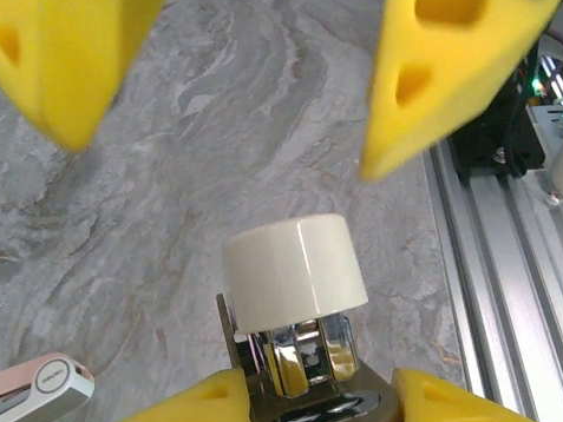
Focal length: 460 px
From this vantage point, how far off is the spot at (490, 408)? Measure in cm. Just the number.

7

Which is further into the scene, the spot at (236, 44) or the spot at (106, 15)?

spot at (236, 44)

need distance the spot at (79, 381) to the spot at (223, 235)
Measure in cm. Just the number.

14

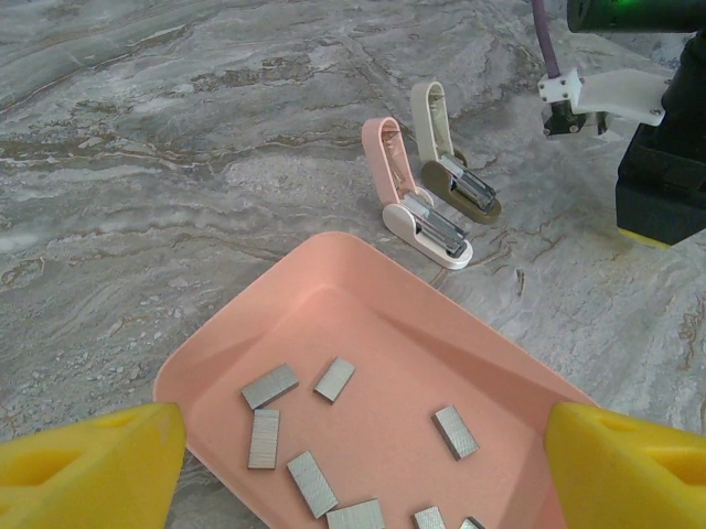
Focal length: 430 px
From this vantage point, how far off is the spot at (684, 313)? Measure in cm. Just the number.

31

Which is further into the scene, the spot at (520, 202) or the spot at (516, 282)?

spot at (520, 202)

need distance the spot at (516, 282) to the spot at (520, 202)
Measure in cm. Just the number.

8

